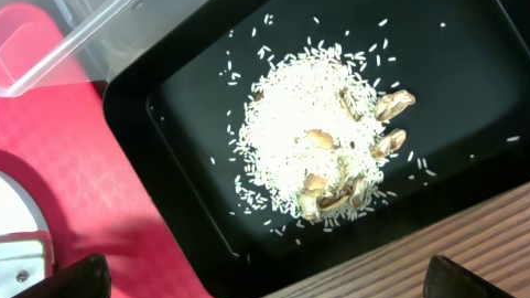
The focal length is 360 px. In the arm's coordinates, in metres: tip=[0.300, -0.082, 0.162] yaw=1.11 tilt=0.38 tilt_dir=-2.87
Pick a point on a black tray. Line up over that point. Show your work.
Black tray: at (490, 42)
Where the gripper would land: (328, 158)
Error right in the picture ≈ 0.096 m
Error up in the picture ≈ 0.077 m
Picture right, in the arm's axes = (cos(yaw), sin(yaw)) = (cos(1.11), sin(1.11)) = (0.445, 0.896)
Picture up, in the arm's axes = (-sin(yaw), cos(yaw)) = (-0.896, 0.445)
Move = error right · picture right + error up · picture up = 0.096 · (0.445, 0.896) + 0.077 · (-0.896, 0.445) = (-0.026, 0.120) m
Target = tip + move = (0.300, -0.082) + (-0.026, 0.120) = (0.274, 0.038) m
Distance to move = √((-0.026)² + 0.120²) = 0.123 m
Lined up before moving (within 0.02 m)? 0.123 ≥ 0.02, so no
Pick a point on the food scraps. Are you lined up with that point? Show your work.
Food scraps: at (320, 141)
Where the gripper would land: (328, 158)
Error right in the picture ≈ -0.006 m
Error up in the picture ≈ 0.012 m
Picture right, in the arm's axes = (cos(yaw), sin(yaw)) = (cos(1.11), sin(1.11)) = (0.445, 0.896)
Picture up, in the arm's axes = (-sin(yaw), cos(yaw)) = (-0.896, 0.445)
Move = error right · picture right + error up · picture up = -0.006 · (0.445, 0.896) + 0.012 · (-0.896, 0.445) = (-0.013, 0.000) m
Target = tip + move = (0.300, -0.082) + (-0.013, 0.000) = (0.287, -0.082) m
Distance to move = √((-0.013)² + 0.000²) = 0.013 m
Lined up (within 0.02 m)? 0.013 < 0.02, so yes
